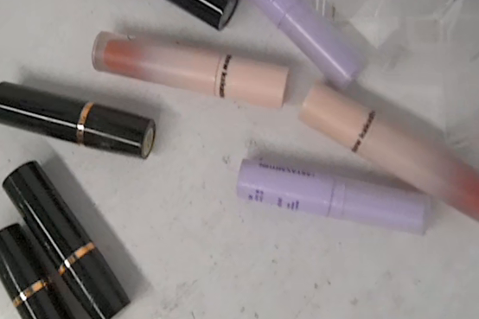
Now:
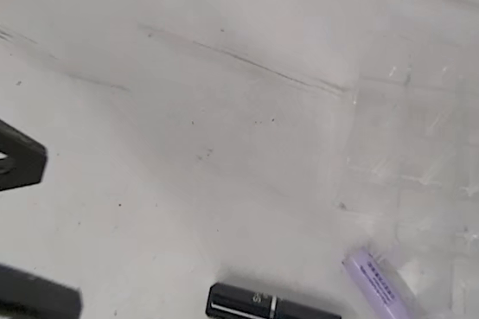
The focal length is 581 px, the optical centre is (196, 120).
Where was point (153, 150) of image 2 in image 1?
out of view
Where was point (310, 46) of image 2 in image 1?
out of view
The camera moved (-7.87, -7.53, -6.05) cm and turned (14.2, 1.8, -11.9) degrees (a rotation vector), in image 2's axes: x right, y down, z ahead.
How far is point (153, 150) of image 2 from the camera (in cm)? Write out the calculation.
Same point in image 1: out of view, so can't triangulate
Depth ≈ 39.1 cm
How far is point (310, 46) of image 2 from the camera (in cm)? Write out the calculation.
Same point in image 1: out of view, so can't triangulate
Depth ≈ 40.8 cm
